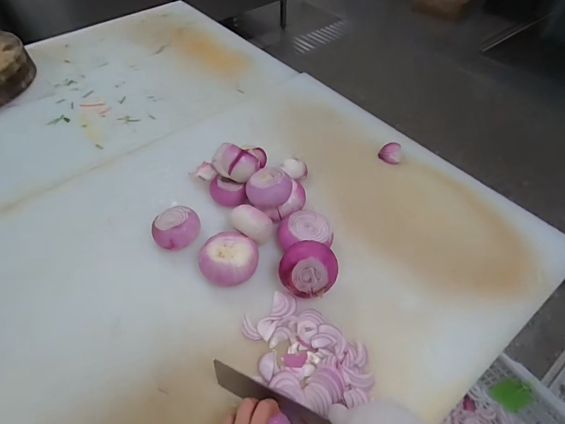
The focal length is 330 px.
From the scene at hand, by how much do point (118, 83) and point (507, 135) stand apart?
1623mm

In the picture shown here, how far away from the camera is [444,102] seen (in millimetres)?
1740

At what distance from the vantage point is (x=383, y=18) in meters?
2.103

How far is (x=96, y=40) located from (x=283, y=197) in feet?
3.242

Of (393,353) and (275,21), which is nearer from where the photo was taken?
(393,353)

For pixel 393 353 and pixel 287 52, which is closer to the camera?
pixel 393 353

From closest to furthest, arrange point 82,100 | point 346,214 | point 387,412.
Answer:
1. point 387,412
2. point 346,214
3. point 82,100

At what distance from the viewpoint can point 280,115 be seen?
878 millimetres

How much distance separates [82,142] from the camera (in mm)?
802

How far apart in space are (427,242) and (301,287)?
0.876ft

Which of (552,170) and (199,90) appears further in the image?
(552,170)

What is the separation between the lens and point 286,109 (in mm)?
888

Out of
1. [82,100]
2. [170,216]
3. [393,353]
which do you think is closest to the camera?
[393,353]

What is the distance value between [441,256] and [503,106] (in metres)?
1.345

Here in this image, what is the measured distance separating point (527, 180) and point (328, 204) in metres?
1.373

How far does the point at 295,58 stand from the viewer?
2.499 m

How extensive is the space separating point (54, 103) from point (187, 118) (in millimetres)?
403

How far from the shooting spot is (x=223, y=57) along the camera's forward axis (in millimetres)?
1008

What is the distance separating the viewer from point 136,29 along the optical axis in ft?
3.808

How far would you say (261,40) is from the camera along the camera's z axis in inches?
103.22

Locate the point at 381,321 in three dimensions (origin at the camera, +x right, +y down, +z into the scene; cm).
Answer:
(16.5, 18.3, 56.4)

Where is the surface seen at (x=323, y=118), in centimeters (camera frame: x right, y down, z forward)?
(10.3, -24.1, 85.7)

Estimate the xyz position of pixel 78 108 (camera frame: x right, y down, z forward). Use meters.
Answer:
(-0.570, -0.288, 0.892)
